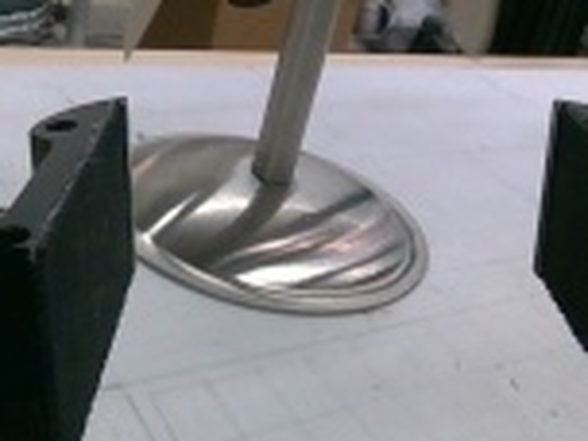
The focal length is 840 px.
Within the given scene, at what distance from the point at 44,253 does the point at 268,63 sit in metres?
0.509

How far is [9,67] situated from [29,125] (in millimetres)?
72

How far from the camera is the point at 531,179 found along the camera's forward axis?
48.8 centimetres

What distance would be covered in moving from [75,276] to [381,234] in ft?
0.997

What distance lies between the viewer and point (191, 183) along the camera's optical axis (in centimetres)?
36.2

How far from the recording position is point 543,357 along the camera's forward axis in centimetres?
33.2

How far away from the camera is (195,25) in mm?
1876

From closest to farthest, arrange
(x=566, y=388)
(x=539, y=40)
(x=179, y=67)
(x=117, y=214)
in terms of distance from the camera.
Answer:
1. (x=117, y=214)
2. (x=566, y=388)
3. (x=179, y=67)
4. (x=539, y=40)

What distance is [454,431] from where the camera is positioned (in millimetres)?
282

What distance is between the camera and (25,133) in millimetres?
391

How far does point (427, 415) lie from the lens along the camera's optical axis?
0.935 feet

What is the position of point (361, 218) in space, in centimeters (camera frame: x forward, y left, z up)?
(38.0, -3.0, 0.2)

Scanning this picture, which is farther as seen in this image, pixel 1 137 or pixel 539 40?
pixel 539 40

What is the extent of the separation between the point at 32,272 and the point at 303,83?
28.1 cm

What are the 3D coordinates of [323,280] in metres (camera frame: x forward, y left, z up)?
(0.332, -0.011, -0.022)

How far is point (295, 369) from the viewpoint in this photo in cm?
28.9

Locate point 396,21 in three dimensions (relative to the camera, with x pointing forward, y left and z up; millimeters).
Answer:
(2549, -312, 615)

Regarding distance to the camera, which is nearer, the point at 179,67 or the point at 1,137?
the point at 1,137

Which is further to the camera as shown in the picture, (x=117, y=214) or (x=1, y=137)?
(x=1, y=137)

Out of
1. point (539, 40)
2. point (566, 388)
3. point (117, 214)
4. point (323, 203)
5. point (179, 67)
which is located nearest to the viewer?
point (117, 214)

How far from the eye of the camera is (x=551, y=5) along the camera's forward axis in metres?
1.595

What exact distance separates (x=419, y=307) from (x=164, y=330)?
0.352 feet

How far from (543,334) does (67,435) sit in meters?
0.297
